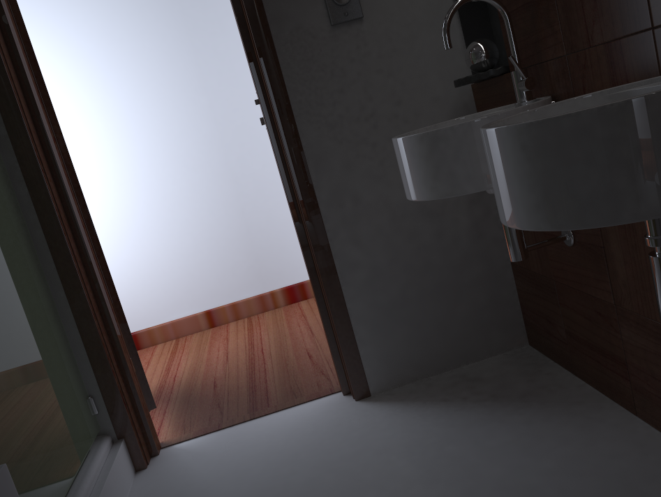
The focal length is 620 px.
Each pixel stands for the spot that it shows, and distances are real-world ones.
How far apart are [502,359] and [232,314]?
1892mm

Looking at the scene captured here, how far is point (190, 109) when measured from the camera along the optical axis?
3485 mm

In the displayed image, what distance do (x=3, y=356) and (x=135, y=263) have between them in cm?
205

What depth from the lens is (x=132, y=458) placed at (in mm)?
2109

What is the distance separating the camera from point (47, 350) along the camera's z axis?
6.00 ft

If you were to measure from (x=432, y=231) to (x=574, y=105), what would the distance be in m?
0.98

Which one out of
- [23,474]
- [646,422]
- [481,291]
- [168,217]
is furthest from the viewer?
[168,217]

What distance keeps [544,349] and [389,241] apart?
65 cm

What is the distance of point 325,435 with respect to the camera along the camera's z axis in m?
2.01

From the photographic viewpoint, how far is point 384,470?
67.5 inches

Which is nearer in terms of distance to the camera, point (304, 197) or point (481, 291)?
point (304, 197)

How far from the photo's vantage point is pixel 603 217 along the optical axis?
2.83 feet

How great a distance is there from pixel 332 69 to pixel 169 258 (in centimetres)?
195

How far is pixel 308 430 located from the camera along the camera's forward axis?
207 cm

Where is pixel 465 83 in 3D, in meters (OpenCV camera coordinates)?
(0.41, -0.50, 1.87)

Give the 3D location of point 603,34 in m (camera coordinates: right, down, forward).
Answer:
(0.58, -0.45, 1.31)

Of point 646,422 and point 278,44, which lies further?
point 278,44

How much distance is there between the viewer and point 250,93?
3.52m

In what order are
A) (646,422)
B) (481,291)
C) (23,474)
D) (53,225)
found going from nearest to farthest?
(23,474) → (646,422) → (53,225) → (481,291)

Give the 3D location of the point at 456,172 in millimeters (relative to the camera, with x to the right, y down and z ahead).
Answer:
(297, -180, 1463)

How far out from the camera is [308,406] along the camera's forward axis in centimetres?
225

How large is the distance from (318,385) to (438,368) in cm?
48
